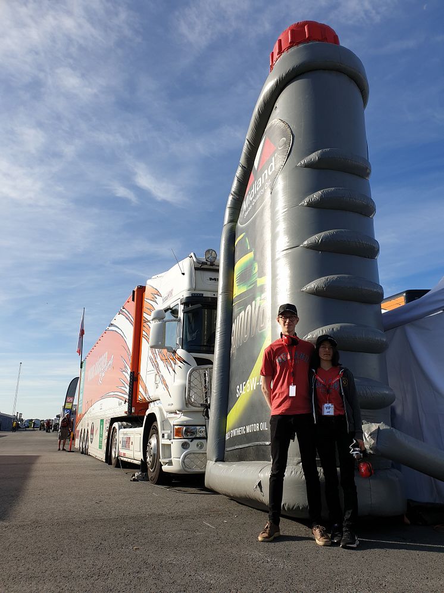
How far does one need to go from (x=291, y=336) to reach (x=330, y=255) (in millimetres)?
1031

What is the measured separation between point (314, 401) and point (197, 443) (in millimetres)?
3412

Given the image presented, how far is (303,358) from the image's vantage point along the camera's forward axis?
407cm

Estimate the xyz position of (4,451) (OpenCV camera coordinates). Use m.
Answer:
(-7.49, 5.33, 16.89)

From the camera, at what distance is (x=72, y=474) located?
30.7 ft

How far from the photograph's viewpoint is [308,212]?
4879mm

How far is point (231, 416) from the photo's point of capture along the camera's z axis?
5418 millimetres

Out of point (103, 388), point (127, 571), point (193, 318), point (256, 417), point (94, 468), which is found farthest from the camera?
point (103, 388)

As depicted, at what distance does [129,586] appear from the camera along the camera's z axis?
8.95 feet

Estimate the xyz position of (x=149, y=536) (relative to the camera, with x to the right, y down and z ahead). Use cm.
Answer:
(-57, 189, 386)

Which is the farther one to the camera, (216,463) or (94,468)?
(94,468)

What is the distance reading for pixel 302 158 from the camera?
506 cm

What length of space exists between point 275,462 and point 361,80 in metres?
4.26

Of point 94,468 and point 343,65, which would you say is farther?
point 94,468

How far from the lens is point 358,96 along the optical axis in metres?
5.50

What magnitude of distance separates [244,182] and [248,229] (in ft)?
2.47

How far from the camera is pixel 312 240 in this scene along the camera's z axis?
4.71 meters

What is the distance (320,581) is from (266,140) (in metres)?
4.51

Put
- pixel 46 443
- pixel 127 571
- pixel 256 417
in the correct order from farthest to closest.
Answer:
1. pixel 46 443
2. pixel 256 417
3. pixel 127 571

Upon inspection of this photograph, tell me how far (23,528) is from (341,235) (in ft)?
12.6

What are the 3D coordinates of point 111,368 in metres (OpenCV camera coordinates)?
(-2.85, 1.85, 12.59)

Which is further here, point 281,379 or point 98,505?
point 98,505

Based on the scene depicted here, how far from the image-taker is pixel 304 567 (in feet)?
10.0
